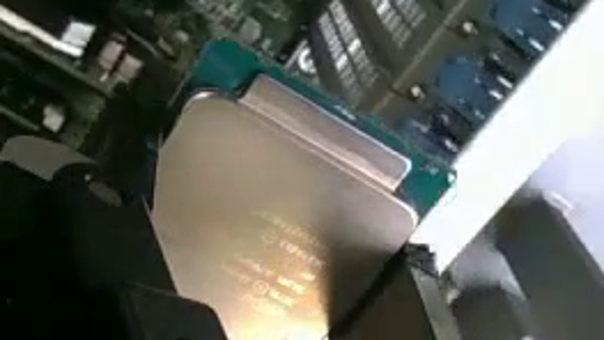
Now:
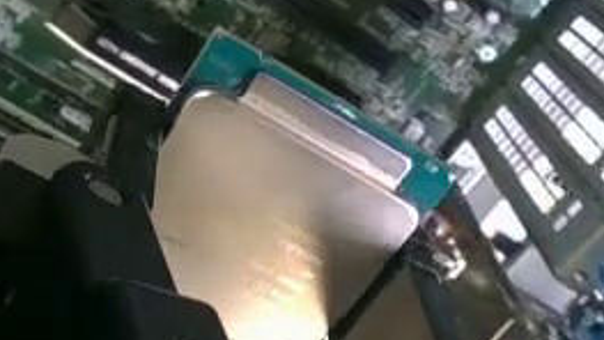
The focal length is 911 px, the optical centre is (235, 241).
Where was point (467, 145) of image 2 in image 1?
[304, 44]
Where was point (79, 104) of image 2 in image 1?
out of view
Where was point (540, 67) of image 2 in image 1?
out of view
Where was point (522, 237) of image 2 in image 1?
hidden
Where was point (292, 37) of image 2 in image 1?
out of view
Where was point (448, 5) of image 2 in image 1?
out of view
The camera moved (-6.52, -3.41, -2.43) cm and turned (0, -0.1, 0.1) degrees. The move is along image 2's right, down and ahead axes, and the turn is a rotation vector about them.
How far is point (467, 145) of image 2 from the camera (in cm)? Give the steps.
In image 1: (304, 44)
Lens distortion: small
Corrected for the turn = (304, 44) rotated by (0, 0.1, -0.1) degrees = (305, 44)
Disparity in x = 305 − 467 = -162 px
Pixels from centre = 305 − 235 = 70 px
Depth = (focal length × move right − pixels from centre × move ahead) / disparity = (911 × (-6.52) − 70 × (-2.43)) / (-162) = (-5939.72 − (-170.1)) / (-162) = -5769.62 / (-162) = 35.6 cm
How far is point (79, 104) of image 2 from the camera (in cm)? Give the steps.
In image 1: out of view, so can't triangulate
Depth by eye ≈ 34.6 cm
